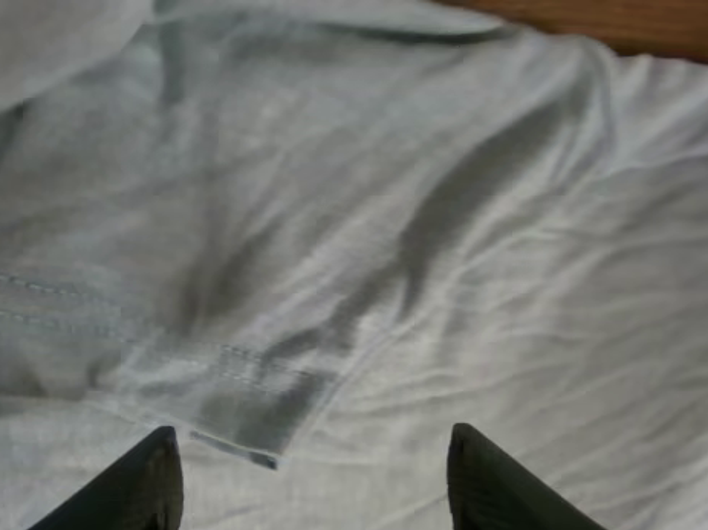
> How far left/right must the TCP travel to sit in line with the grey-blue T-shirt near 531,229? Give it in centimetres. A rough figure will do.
Approximately 6 cm to the right.
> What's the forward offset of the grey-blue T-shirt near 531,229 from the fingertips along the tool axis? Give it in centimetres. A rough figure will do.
Around 7 cm forward.
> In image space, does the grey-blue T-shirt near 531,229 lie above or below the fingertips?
In the image, the grey-blue T-shirt near 531,229 is above the fingertips.
